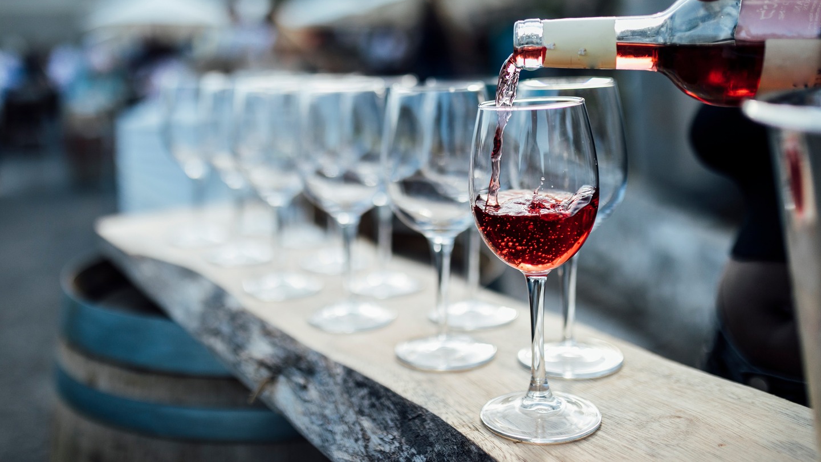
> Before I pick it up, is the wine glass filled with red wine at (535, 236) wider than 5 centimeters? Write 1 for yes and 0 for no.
1
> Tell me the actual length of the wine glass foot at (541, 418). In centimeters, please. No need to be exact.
7 centimeters.
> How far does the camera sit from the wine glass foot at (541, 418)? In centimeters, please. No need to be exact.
70 centimeters.
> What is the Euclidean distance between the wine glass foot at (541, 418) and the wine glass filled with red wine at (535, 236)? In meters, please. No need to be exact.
0.11 meters.
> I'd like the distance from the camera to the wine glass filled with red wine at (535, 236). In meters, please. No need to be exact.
0.68 meters.
